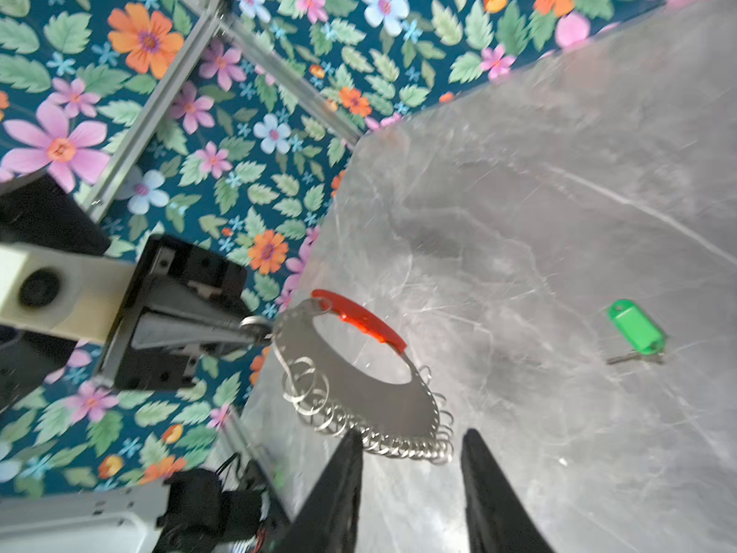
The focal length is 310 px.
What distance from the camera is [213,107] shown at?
2.420 ft

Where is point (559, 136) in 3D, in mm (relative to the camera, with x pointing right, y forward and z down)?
(241, 358, -166)

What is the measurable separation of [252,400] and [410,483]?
1.592ft

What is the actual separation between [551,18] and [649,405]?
48.2 centimetres

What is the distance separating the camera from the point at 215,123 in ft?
2.44

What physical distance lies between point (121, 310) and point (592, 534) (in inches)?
14.35

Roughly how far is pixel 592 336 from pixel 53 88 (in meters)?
0.90

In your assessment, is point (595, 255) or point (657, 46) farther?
point (657, 46)

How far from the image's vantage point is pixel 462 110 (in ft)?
1.77

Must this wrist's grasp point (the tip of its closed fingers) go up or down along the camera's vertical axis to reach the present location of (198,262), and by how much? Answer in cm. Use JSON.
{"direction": "up", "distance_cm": 5.8}

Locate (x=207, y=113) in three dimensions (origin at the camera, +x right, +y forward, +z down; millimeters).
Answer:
(-352, 732, -341)

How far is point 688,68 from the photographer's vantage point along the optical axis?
26.8cm

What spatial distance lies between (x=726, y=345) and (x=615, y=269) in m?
0.09

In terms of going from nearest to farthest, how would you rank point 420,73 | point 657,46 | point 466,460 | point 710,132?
point 466,460, point 710,132, point 657,46, point 420,73

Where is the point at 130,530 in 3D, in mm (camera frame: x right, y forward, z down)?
(-277, 417, 280)

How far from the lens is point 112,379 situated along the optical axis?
0.704ft

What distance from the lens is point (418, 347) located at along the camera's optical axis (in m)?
0.41

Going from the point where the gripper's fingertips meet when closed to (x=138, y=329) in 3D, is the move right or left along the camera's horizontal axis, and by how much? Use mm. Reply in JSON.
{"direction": "left", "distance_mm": 155}

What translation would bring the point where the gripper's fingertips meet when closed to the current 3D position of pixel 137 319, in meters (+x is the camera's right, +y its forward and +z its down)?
(-0.157, 0.125, -0.023)

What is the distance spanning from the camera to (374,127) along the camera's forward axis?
32.66 inches

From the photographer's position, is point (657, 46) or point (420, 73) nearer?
point (657, 46)

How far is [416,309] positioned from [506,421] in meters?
0.18

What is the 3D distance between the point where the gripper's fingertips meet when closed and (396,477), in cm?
32.4

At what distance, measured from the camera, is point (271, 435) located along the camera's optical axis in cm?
61.7

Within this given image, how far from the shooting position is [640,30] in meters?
0.32

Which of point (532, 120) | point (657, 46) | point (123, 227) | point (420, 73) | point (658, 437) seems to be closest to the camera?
point (658, 437)

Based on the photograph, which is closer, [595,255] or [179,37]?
[595,255]
